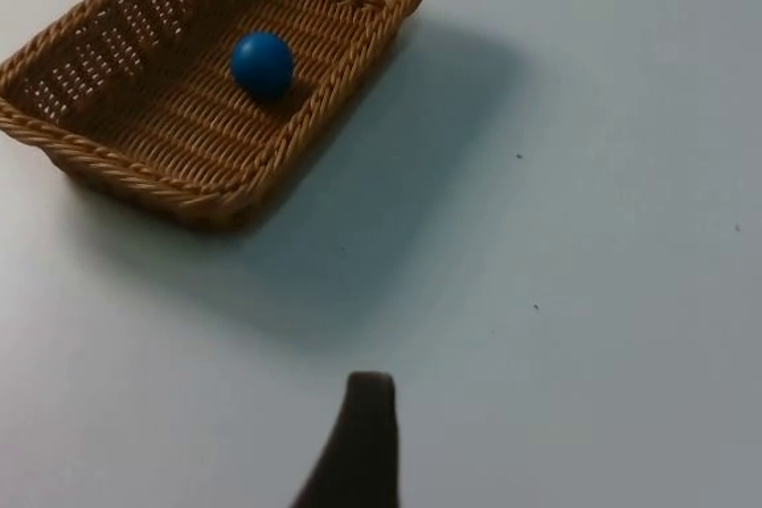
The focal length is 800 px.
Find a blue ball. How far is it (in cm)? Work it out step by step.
Location: (263, 61)
Endpoints: (239, 41), (288, 89)
Size in pixels = sqrt((288 - 239)^2 + (89 - 41)^2) = 69 px
Real size ≈ 4.6 cm
Depth = focal length * real size / size in pixels = 800 * 4.6 / 69 = 53.3 cm
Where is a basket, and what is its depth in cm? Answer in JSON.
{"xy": [125, 91], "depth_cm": 57.2}
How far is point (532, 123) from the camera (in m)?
0.564
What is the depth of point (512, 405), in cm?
42.4
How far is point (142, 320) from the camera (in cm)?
45.8
